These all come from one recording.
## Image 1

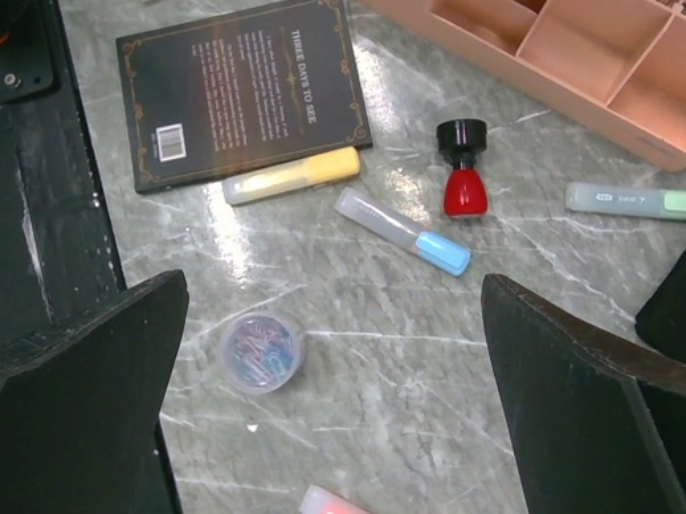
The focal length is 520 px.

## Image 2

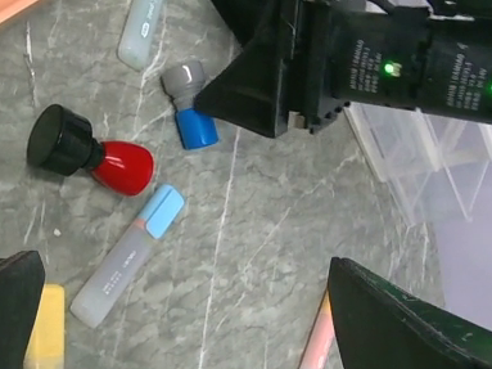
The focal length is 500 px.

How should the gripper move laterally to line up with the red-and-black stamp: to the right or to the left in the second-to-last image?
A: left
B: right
B
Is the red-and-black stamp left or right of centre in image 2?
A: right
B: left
B
